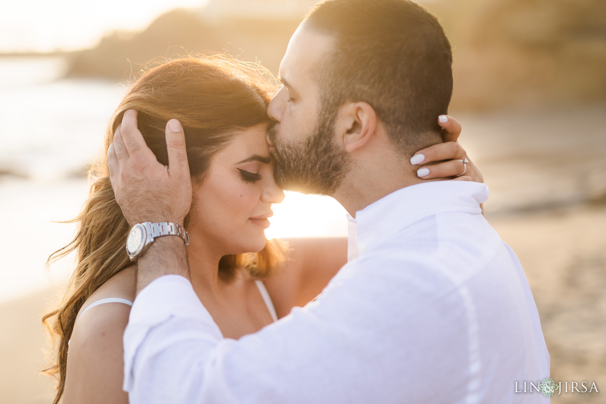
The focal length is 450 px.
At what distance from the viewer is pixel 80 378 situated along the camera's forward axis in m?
1.76

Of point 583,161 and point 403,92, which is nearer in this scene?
point 403,92

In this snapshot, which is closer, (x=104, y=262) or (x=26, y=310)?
(x=104, y=262)

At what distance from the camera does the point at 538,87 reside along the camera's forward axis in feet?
88.6

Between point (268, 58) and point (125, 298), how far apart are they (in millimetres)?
38362

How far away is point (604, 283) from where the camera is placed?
18.6 ft

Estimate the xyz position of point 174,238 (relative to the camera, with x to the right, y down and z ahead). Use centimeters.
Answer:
(-53, 15, 185)

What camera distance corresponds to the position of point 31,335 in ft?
16.8

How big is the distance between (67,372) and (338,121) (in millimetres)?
1559

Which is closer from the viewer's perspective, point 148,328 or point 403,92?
point 148,328

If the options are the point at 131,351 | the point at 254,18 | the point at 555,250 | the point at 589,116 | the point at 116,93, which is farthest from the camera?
the point at 254,18

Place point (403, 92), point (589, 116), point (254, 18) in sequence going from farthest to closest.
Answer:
point (254, 18), point (589, 116), point (403, 92)

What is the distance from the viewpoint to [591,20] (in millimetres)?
25422

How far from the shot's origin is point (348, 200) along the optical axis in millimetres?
2186

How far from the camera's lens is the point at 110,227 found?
2338mm

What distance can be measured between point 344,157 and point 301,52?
1.80 feet

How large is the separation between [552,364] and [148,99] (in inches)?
162

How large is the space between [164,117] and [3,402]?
3.51 meters

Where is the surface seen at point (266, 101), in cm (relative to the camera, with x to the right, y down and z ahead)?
(-21, -59, 262)

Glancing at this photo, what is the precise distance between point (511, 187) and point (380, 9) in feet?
34.6

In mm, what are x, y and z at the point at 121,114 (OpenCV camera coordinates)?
(-932, -447, 2303)

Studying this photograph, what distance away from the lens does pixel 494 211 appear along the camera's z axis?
938cm

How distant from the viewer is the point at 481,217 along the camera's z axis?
6.13 ft
